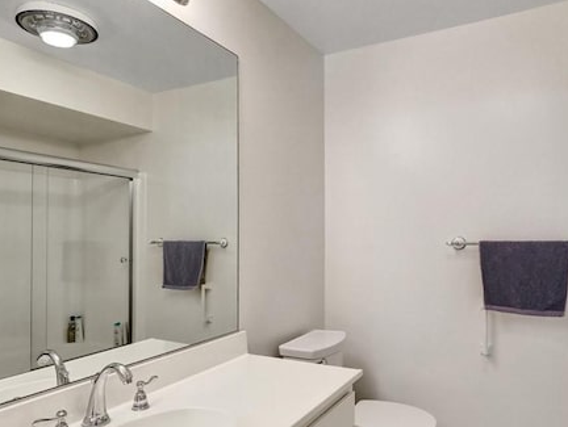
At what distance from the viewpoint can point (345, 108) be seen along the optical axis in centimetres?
243

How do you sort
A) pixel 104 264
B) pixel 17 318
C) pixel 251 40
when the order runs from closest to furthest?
pixel 17 318
pixel 104 264
pixel 251 40

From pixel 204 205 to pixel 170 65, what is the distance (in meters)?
0.51

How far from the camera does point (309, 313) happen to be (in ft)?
7.41

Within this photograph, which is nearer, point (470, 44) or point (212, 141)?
point (212, 141)

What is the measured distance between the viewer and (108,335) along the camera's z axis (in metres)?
1.27

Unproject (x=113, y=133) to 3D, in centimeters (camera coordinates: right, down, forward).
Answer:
(-51, -24, 131)

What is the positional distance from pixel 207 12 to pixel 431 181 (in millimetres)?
1328

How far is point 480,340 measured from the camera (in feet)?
6.51

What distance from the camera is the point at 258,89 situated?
193 cm

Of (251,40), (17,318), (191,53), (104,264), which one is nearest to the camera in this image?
(17,318)

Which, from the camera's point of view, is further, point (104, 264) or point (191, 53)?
point (191, 53)

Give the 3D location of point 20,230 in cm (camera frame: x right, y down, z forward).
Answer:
(-64, 4, 106)

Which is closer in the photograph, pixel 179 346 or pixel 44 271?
pixel 44 271

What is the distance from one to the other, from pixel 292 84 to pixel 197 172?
86 cm

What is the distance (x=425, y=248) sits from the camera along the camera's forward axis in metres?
2.15

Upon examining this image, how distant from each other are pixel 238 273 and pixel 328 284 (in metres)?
0.82

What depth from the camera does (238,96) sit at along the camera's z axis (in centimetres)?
179

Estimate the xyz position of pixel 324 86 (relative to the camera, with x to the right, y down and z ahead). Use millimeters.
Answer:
(245, -757, 2502)

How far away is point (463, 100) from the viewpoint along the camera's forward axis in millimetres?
2092

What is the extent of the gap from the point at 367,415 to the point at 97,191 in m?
1.48

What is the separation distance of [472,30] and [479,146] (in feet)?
1.96

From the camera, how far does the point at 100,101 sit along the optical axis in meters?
1.28
